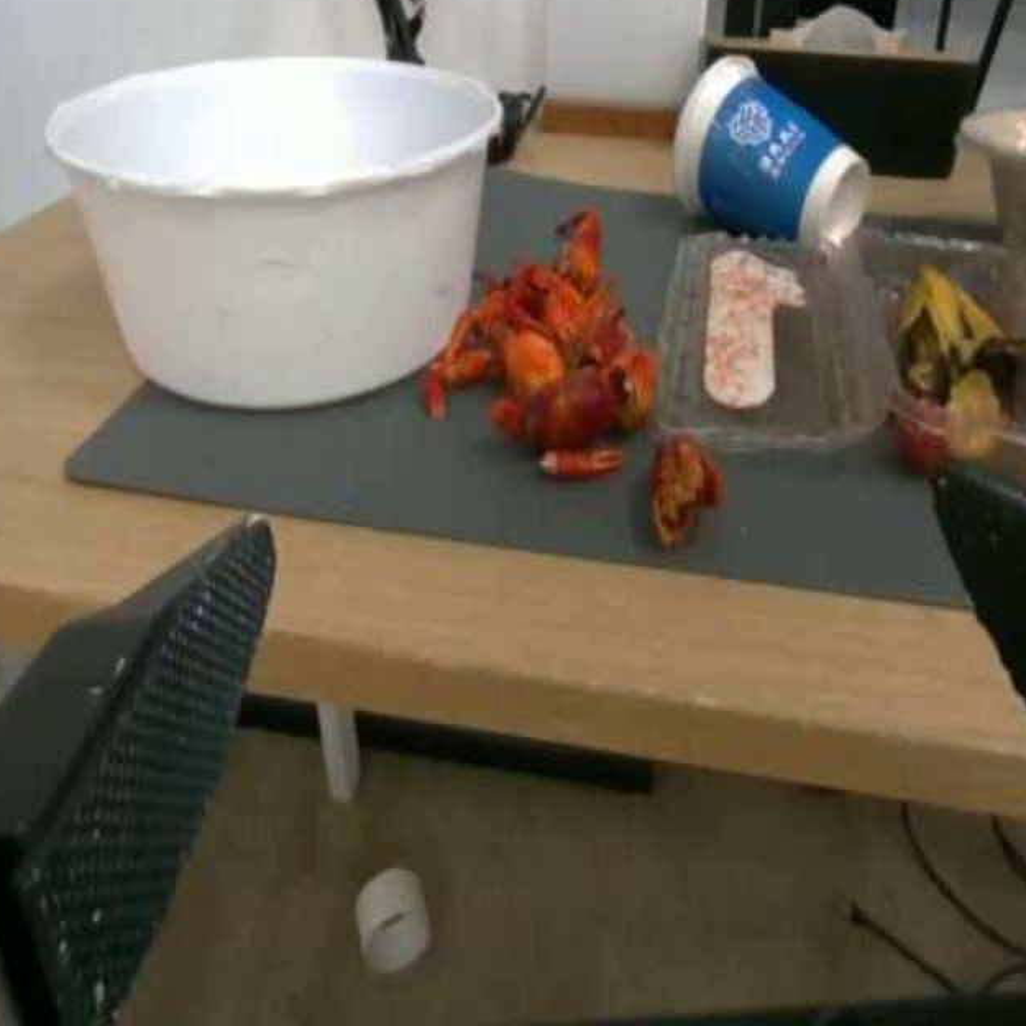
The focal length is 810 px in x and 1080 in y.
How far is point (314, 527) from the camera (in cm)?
29.6
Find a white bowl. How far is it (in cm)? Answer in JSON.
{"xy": [274, 220], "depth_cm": 30.6}
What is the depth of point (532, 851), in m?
1.028
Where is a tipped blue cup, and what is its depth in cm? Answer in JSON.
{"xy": [770, 156], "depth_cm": 49.6}
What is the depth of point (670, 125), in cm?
73.2
